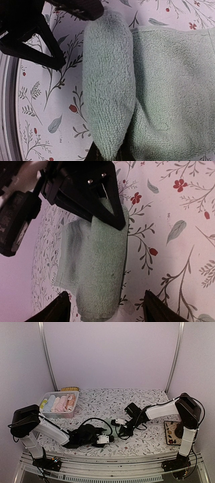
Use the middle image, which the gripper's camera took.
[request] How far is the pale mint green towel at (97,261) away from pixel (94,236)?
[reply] 26 millimeters.
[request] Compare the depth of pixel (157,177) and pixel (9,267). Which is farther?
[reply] Pixel (9,267).
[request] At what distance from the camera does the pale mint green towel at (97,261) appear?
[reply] 111 millimeters.
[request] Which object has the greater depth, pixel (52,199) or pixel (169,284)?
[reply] Pixel (52,199).
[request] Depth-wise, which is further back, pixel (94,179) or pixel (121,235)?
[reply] Pixel (121,235).
